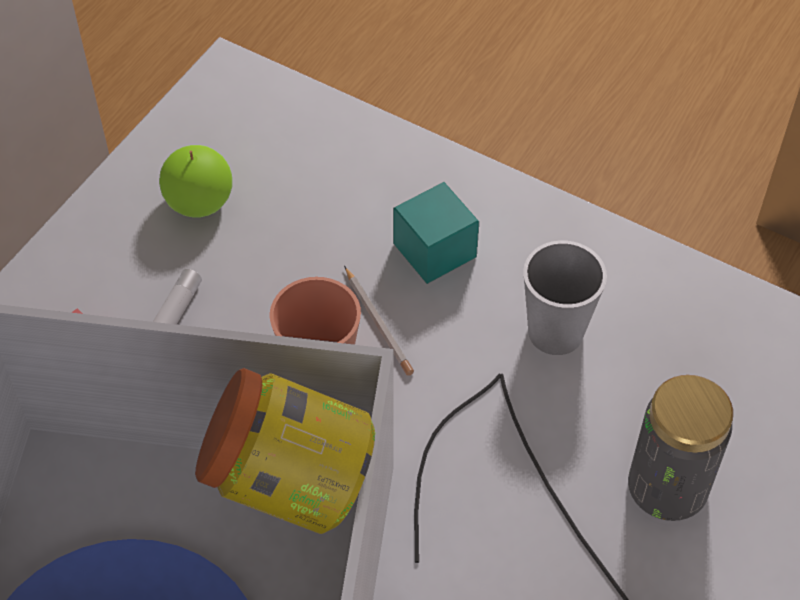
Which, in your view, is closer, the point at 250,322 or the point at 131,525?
the point at 131,525

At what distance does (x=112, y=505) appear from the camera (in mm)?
1147

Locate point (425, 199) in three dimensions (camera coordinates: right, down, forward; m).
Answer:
(0.022, -0.086, 1.259)

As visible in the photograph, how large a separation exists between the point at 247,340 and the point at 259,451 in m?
0.12

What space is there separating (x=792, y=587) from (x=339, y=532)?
0.34 meters

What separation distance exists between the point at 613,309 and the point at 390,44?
114.0 centimetres

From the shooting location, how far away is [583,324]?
3.919ft

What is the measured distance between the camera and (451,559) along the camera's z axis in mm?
1124

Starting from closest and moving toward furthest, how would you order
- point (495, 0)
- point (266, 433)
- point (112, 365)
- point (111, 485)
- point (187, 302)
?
point (266, 433) < point (112, 365) < point (111, 485) < point (187, 302) < point (495, 0)

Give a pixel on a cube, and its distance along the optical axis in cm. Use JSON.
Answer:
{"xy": [435, 232], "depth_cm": 123.9}

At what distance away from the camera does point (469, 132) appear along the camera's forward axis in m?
2.20

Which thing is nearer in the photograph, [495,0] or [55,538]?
[55,538]

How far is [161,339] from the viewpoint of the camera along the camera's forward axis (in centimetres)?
104.9

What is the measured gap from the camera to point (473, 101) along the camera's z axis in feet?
7.34

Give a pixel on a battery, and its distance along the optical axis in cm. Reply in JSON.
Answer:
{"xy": [179, 297], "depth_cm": 124.3}

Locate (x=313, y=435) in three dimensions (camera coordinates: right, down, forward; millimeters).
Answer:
(-55, 87, 945)

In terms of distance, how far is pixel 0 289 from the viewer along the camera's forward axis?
1269 millimetres

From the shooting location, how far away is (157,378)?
109.4 centimetres

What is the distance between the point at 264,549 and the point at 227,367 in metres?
0.15
